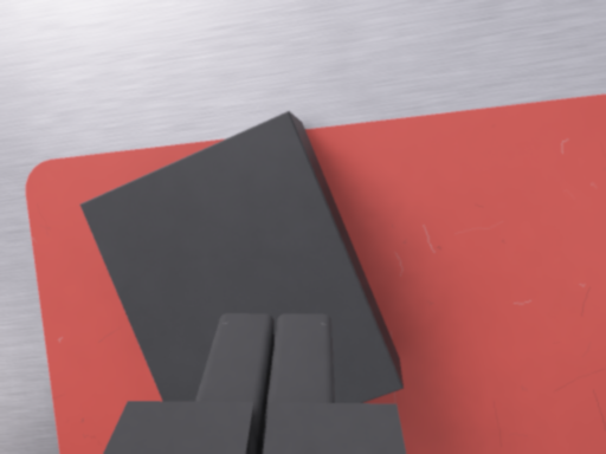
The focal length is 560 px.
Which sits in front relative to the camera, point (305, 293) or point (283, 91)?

point (305, 293)

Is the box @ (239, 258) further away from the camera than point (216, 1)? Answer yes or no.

No.

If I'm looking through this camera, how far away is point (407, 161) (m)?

0.281

